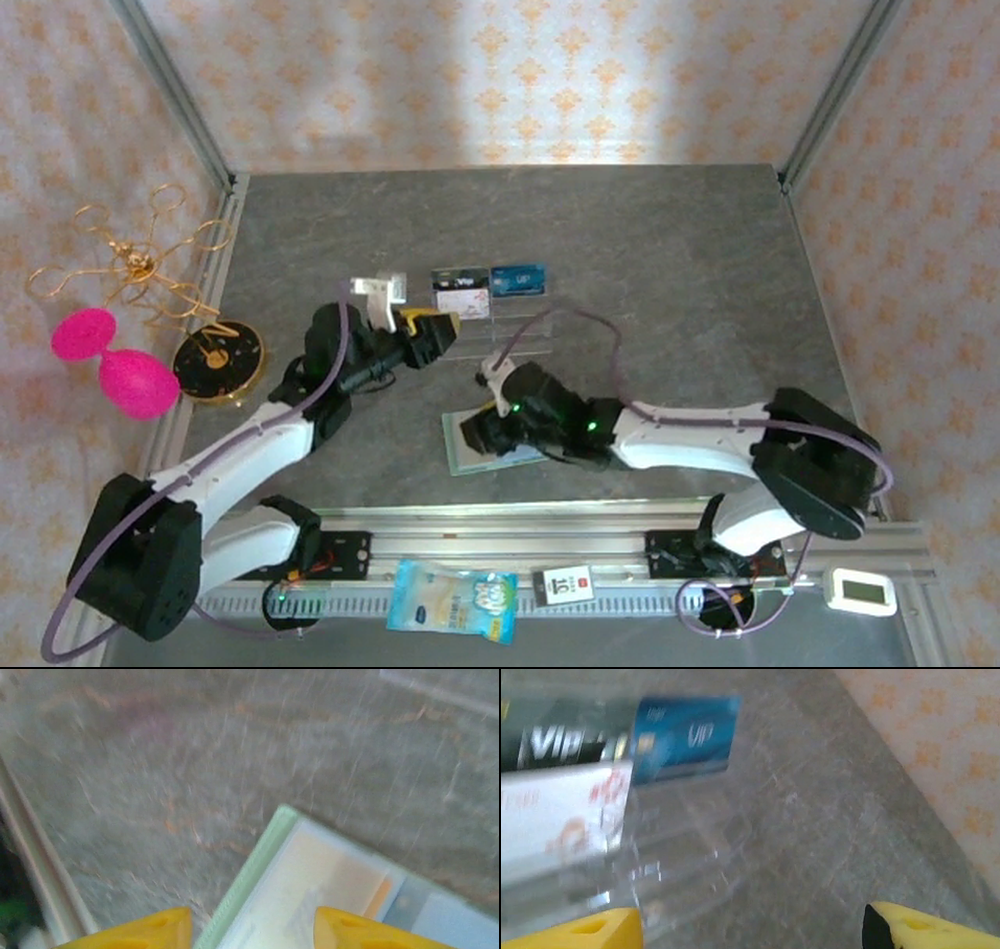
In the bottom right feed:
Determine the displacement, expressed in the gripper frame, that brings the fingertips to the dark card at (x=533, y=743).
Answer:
10.0 centimeters to the left / 0.3 centimeters up / 10.3 centimeters forward
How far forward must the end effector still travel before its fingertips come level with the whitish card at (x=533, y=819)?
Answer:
9.0 centimeters
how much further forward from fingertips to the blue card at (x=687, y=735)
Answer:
17.5 centimeters
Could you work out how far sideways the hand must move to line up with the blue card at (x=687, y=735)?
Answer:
4.1 centimeters to the left
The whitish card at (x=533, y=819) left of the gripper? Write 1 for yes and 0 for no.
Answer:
1
